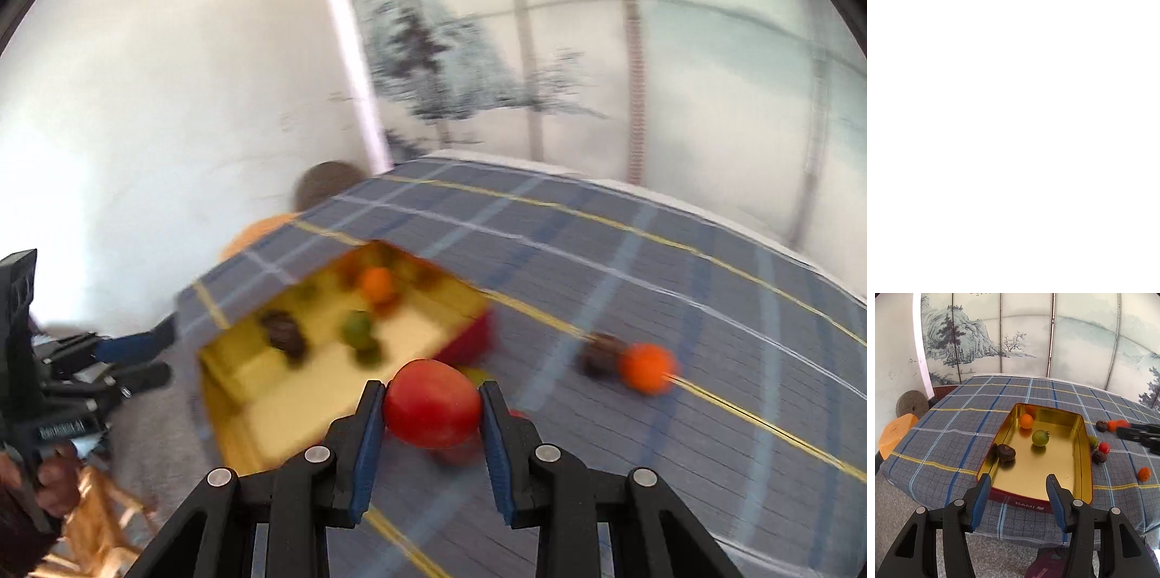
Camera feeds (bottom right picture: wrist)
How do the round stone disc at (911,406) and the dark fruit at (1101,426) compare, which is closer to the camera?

The dark fruit

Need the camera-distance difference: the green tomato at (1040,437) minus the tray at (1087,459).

~0.053 m

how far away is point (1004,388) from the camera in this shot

~0.538 m

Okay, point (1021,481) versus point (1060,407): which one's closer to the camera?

Point (1021,481)

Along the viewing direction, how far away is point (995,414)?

~0.388 m

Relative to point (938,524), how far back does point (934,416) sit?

~0.329 m

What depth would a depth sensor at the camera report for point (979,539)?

~0.584 m

